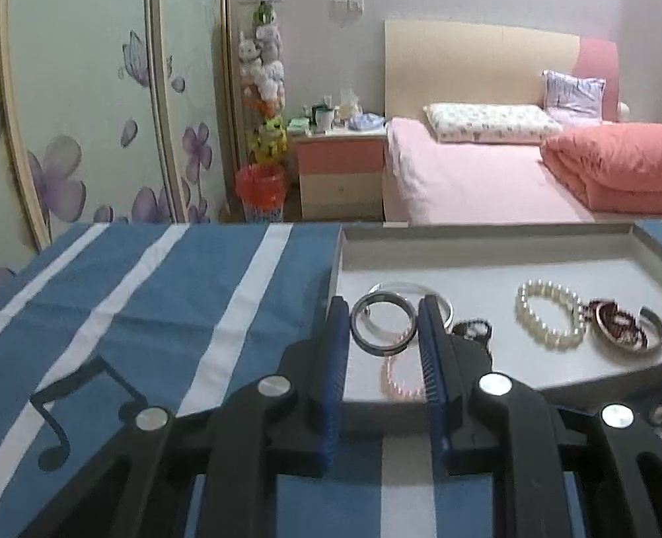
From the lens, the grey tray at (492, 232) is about 37.4 cm away.
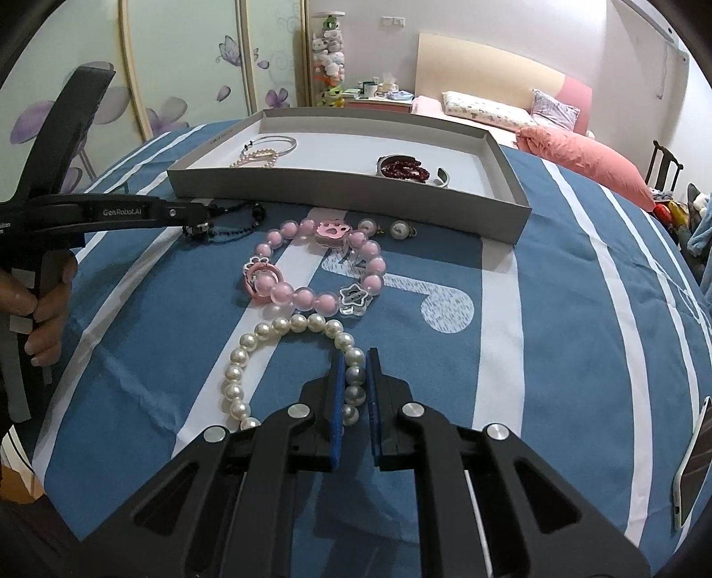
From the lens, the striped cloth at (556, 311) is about 14.7 cm away.
